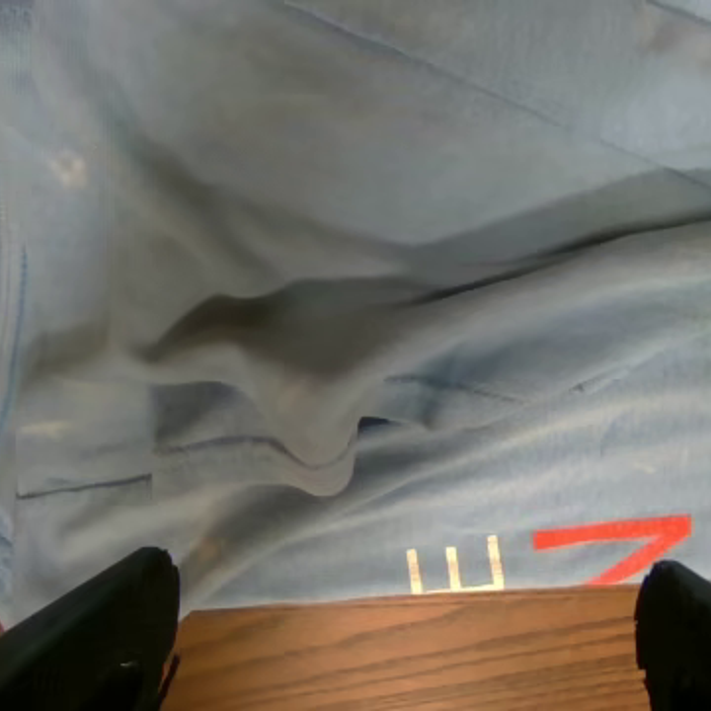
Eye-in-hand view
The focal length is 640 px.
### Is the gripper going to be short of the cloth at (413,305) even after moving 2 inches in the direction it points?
yes

